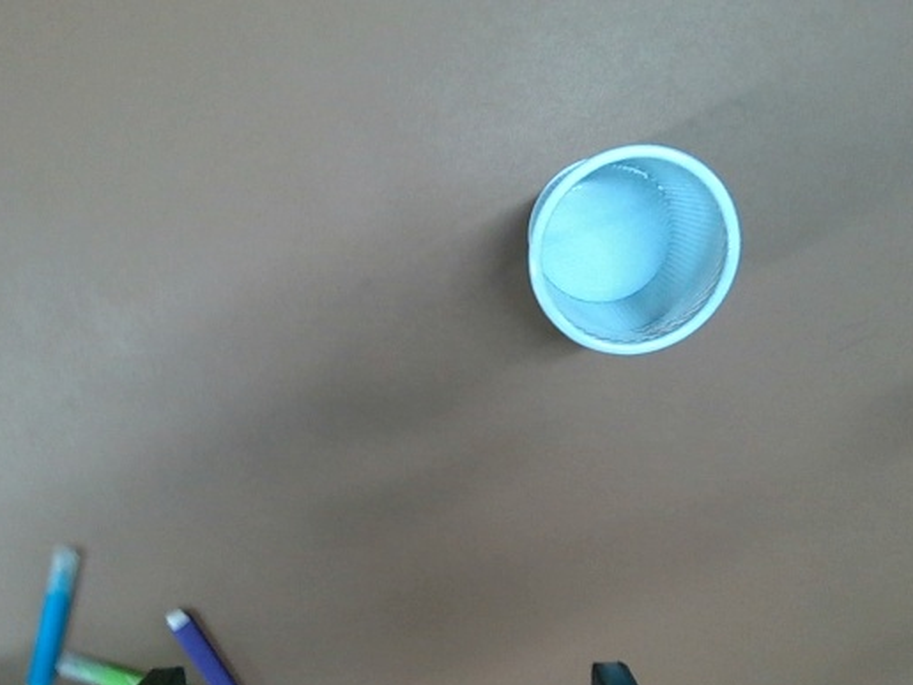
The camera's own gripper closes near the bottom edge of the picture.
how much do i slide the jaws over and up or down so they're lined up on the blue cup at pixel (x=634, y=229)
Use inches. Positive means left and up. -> -4.8, 5.6
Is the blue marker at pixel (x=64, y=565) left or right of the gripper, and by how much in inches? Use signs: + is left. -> 10.1
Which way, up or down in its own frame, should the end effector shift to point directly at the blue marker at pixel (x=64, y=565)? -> down
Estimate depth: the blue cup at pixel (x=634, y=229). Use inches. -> 14.8
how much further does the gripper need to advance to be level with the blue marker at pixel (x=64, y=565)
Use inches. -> 12.9
